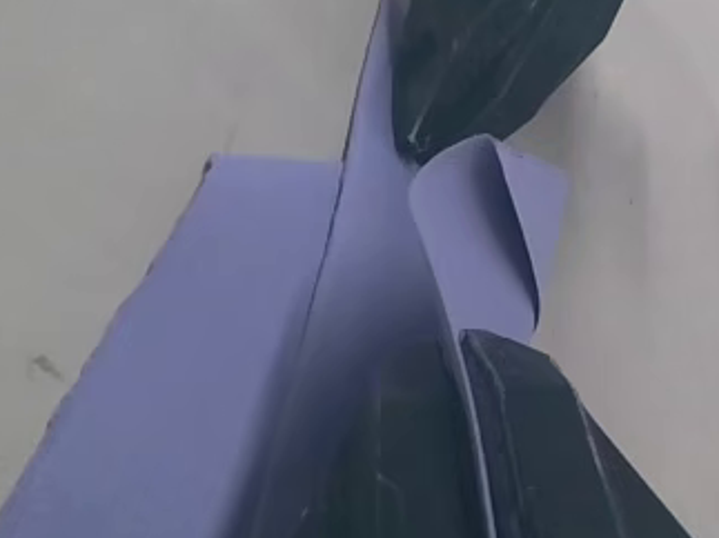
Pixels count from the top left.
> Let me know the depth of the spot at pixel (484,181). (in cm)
14.7 cm.
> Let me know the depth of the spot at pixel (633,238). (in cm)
18.9 cm.
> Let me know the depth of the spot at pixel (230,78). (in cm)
12.4 cm.
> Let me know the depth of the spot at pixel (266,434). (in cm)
9.7 cm.
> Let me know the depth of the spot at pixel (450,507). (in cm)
6.6 cm.
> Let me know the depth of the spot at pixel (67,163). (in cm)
10.0 cm.
